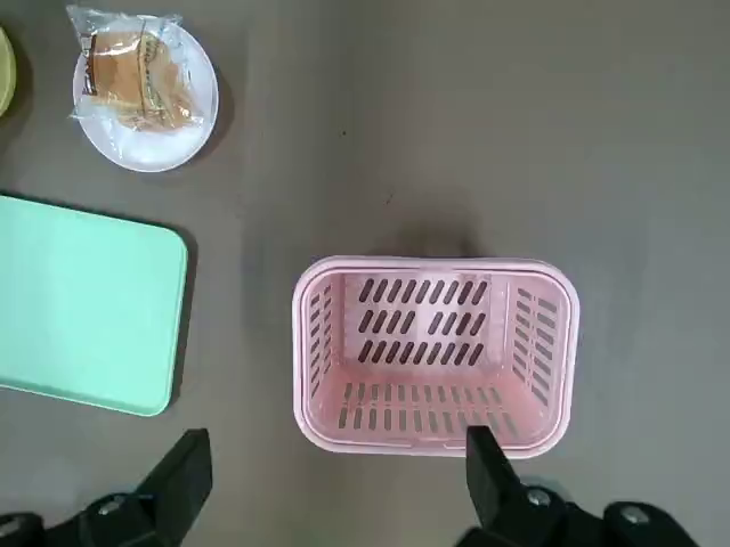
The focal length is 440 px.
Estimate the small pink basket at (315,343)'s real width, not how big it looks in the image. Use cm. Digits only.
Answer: 27.7
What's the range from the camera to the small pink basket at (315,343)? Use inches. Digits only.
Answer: 19.0
